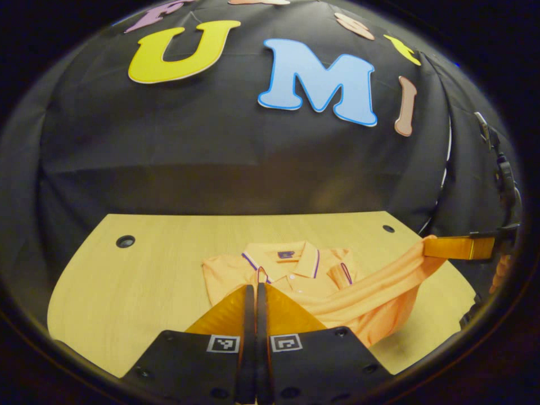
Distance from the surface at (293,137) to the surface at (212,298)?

0.497 m

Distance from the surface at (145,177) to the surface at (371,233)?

0.780 m

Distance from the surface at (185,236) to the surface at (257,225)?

0.214 m

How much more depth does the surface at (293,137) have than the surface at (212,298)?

0.210 m

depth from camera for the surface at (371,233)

0.557 m

